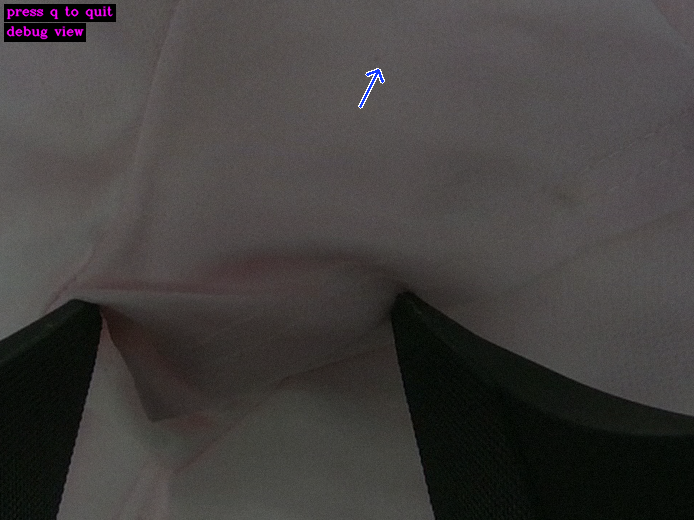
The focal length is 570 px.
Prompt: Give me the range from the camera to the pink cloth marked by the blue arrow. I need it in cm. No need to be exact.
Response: 14

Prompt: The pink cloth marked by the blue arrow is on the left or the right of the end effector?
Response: right

